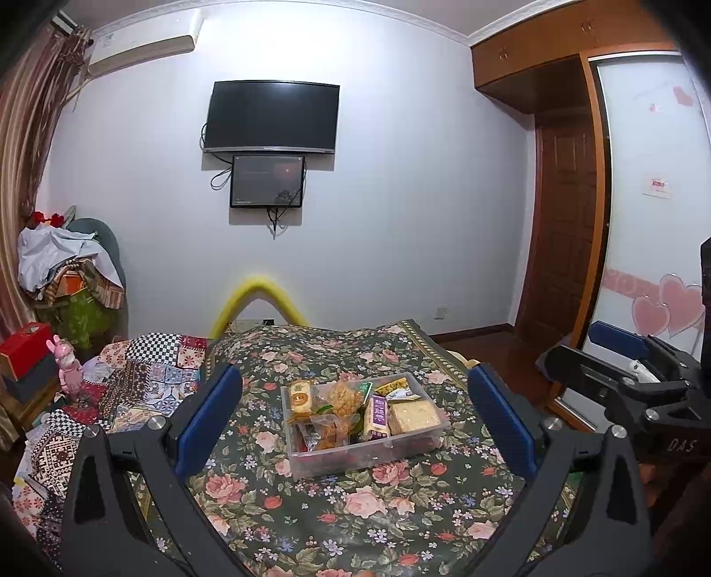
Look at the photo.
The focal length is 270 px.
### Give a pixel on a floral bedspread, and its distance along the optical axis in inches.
355,500, 11.8 in

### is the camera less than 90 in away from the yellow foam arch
yes

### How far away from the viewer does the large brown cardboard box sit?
I don't see the large brown cardboard box anywhere in the frame.

